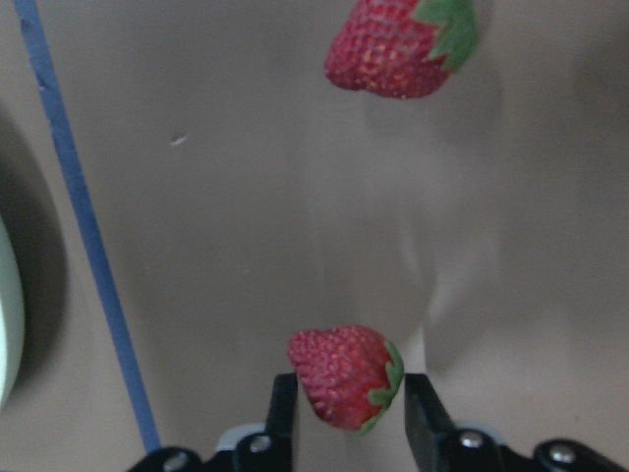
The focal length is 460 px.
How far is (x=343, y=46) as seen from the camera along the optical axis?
4.37 inches

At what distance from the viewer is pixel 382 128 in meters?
0.142

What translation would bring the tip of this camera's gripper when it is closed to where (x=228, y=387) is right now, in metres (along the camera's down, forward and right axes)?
(0.003, 0.024, -0.048)

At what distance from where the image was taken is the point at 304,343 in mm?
149

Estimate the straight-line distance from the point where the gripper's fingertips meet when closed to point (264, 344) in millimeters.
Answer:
39

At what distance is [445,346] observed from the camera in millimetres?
155

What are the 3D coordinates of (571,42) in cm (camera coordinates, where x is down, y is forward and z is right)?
(-5.3, 12.3, 6.9)

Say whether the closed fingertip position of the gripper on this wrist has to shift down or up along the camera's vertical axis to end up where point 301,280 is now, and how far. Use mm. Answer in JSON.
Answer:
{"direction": "up", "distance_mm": 42}

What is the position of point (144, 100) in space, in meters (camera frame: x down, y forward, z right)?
(-0.048, 0.161, -0.060)

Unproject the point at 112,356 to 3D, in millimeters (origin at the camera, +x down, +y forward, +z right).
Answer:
(51, 196, -87)

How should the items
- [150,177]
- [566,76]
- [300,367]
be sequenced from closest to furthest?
1. [566,76]
2. [300,367]
3. [150,177]

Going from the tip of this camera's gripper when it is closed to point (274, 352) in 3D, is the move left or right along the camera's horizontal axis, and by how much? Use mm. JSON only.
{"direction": "left", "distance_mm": 28}

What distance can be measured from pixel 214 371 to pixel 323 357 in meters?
0.062

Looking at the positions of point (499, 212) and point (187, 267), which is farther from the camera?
point (187, 267)

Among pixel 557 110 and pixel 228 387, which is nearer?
pixel 557 110

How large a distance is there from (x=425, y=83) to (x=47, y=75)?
0.463ft

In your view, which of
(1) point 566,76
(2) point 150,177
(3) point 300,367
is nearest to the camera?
(1) point 566,76

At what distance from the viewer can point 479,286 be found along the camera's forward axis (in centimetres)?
14.7

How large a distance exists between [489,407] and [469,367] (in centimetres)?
1.7

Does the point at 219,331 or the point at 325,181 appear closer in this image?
the point at 325,181

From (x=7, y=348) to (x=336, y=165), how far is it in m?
0.148

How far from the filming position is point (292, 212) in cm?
15.7

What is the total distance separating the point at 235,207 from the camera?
0.163 m

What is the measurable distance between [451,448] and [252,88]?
0.394 ft

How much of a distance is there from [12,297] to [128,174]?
0.069 metres

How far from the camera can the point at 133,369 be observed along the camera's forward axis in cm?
19.5

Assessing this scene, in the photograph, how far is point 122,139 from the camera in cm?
16.7
